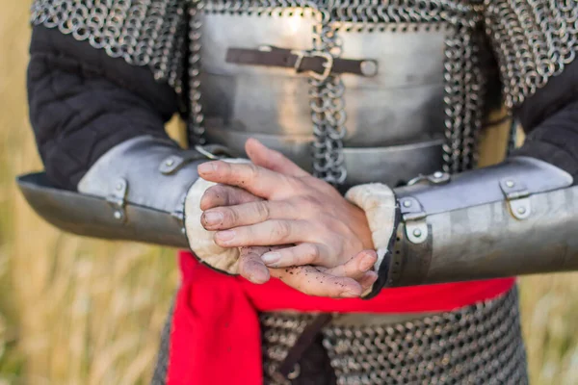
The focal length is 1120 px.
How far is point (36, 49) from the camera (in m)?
1.347
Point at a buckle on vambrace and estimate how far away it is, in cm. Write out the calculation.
Pixel: (192, 157)
Edges: (159, 167), (226, 148)
Span in the image = sqrt((226 - 159)^2 + (167 - 148)^2) = 70 px
Real span ≈ 7.9 cm
Depth = focal length * real span / span in the image = 1120 * 7.9 / 70 = 126.4 cm
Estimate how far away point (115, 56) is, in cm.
133.2
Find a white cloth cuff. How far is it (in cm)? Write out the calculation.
Pixel: (205, 236)
Edges: (196, 181), (217, 269)
Span in the image = sqrt((217 - 196)^2 + (269 - 181)^2) = 90 px
Real span ≈ 9.6 cm
Depth = focal length * real span / span in the image = 1120 * 9.6 / 90 = 119.5 cm
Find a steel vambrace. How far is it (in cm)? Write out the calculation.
Pixel: (124, 193)
Edges: (34, 209), (221, 149)
Span in the image = sqrt((221 - 34)^2 + (209 - 149)^2) = 196 px
Real span ≈ 22.4 cm
Depth = focal length * real span / span in the image = 1120 * 22.4 / 196 = 128.0 cm
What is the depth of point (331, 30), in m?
1.276
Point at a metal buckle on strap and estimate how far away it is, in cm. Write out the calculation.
Pixel: (315, 55)
Edges: (291, 52), (331, 69)
Span in the image = sqrt((331 - 291)^2 + (69 - 52)^2) = 43 px
Real span ≈ 5.0 cm
Depth = focal length * real span / span in the image = 1120 * 5.0 / 43 = 130.2 cm
